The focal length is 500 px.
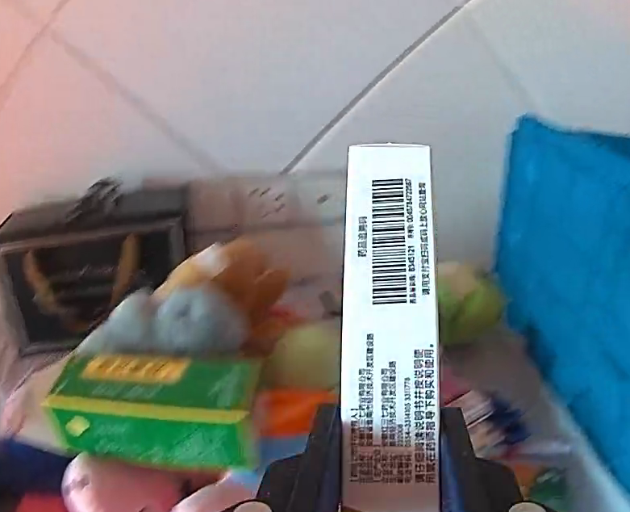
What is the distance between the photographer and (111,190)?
0.610m

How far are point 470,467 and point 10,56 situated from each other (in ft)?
2.452

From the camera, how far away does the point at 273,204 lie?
0.730 m

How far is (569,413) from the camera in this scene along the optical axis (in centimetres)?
47.3

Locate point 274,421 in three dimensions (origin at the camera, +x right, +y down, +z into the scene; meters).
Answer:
(-0.032, 0.124, 0.359)

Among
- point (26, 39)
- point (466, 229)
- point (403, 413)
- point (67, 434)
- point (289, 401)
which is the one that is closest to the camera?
point (403, 413)

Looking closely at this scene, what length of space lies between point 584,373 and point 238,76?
56.0 cm

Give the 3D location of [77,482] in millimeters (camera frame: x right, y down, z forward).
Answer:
(-173, 152, 294)

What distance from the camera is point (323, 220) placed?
75.4cm

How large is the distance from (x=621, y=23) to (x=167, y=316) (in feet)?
2.804

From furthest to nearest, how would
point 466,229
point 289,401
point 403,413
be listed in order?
point 466,229 → point 289,401 → point 403,413

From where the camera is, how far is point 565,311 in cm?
41.1

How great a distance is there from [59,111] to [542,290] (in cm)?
65.9

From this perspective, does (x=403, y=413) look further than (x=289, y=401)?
No

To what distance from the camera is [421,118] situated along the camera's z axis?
0.718 m

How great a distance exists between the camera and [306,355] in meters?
0.403

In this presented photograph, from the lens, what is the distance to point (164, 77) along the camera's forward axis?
0.633 metres

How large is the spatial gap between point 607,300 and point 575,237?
0.227 feet

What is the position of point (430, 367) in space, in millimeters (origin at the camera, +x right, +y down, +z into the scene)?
(26, 25, 108)

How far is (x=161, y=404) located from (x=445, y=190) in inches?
23.67

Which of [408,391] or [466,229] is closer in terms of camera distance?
[408,391]

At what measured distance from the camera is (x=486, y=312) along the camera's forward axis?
56.7 cm

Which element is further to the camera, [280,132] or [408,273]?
[280,132]
